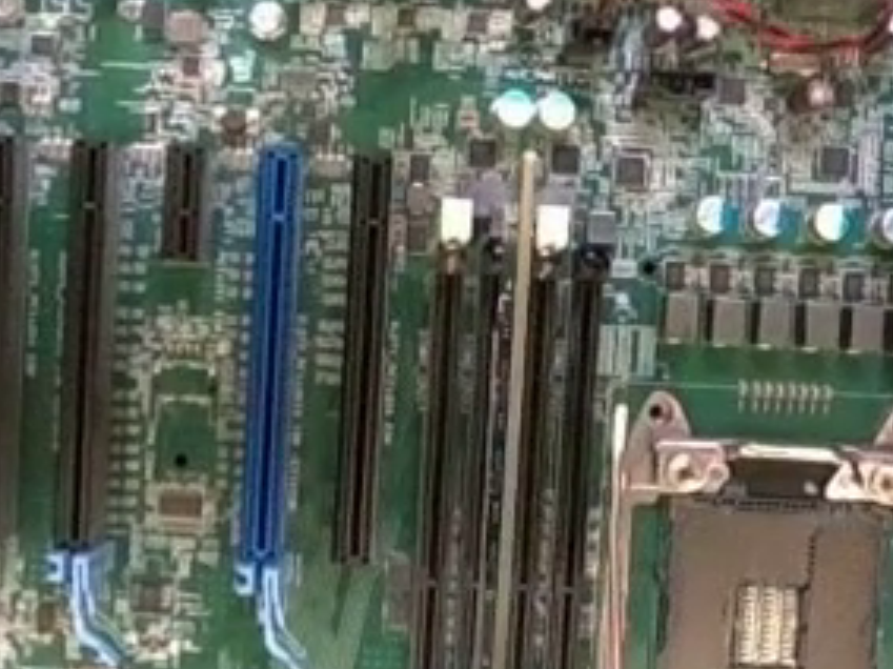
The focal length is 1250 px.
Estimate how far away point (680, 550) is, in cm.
27.9
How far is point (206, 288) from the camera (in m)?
0.276
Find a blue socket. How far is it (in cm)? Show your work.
Position in the image: (276, 364)
Edge pixels: (269, 149), (269, 654)
Apparent span = 654 − 149 = 505 px
Actual span ≈ 10.7 cm
Distance from the camera = focal length × actual span / apparent span = 1250 × 10.7 / 505 = 26.5 cm
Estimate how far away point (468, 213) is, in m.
0.260
